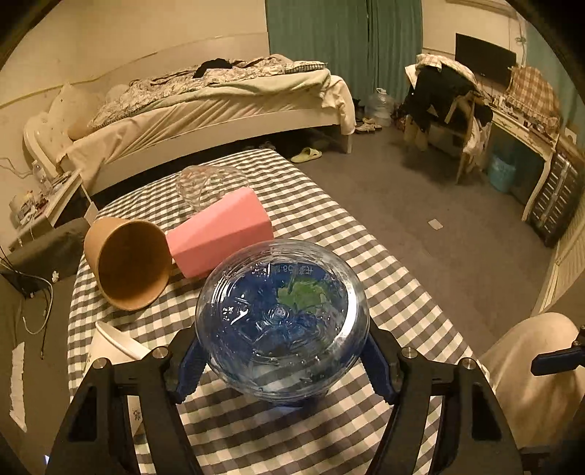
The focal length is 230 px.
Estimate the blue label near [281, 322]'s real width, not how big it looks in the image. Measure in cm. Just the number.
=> 5.2
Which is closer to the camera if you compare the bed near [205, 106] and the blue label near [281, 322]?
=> blue label
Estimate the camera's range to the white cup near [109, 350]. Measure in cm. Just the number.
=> 10.0
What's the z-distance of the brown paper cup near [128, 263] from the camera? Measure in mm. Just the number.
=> 212
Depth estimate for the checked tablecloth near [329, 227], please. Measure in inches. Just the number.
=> 10.2
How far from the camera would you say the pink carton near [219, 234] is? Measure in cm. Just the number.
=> 19.1
